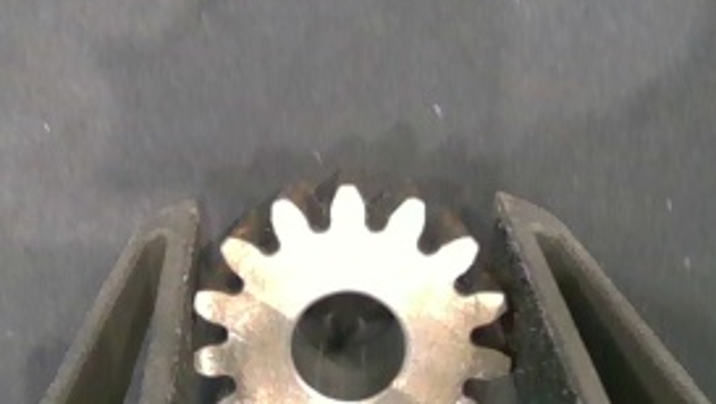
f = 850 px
Relative to the camera, is the spot at (237, 300) farther off than the spot at (520, 43)? Answer yes or no.
No
Relative to the camera, is the spot at (389, 303) farther off than the spot at (53, 19)? Answer yes or no.
No
Relative to the camera, is the spot at (622, 140) farther off than the spot at (528, 276)? Answer yes or no.
Yes
